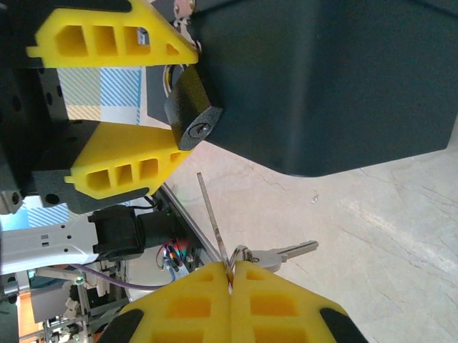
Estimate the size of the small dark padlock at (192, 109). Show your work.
True span ~ 3.2 cm
Endpoints: (180, 76), (204, 138)
Apparent span = sqrt((204 - 180)**2 + (138 - 76)**2) = 66 px
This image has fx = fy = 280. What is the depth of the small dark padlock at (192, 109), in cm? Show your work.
Distance = focal length * true span / apparent span = 280 * 3.2 / 66 = 13.6 cm
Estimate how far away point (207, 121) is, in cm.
13.0
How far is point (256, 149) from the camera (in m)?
0.11
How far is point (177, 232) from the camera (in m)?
0.50
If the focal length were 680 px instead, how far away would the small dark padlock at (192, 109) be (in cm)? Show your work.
Distance = focal length * true span / apparent span = 680 * 3.2 / 66 = 33.0 cm
